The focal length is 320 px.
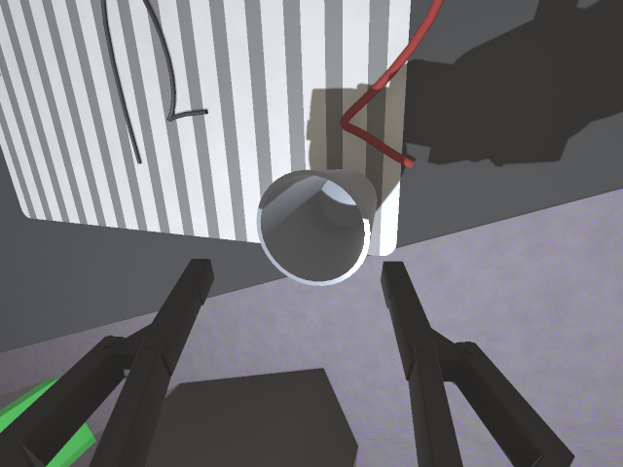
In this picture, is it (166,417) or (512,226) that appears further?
(166,417)

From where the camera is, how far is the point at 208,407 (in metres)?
1.320

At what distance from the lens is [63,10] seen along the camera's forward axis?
315mm

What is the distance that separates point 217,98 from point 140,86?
0.089m

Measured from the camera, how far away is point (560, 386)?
0.965m

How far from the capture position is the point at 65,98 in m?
0.350

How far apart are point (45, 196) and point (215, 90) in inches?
11.86

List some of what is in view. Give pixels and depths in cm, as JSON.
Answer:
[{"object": "cup", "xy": [317, 224], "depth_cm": 26.5}]

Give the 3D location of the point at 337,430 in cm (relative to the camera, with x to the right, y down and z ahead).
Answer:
(9.9, 75.3, 122.2)

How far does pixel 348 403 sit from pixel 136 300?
1113 millimetres

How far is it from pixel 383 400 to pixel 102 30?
1316 millimetres

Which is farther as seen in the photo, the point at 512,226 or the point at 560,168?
the point at 512,226

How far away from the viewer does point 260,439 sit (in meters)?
1.028

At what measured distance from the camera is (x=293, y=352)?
1300mm

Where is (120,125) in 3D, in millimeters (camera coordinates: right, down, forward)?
(-200, -114, 335)

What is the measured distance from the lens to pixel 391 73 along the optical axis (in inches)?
8.89

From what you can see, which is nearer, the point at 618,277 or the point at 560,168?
the point at 560,168

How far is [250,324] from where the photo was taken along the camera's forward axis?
1335mm
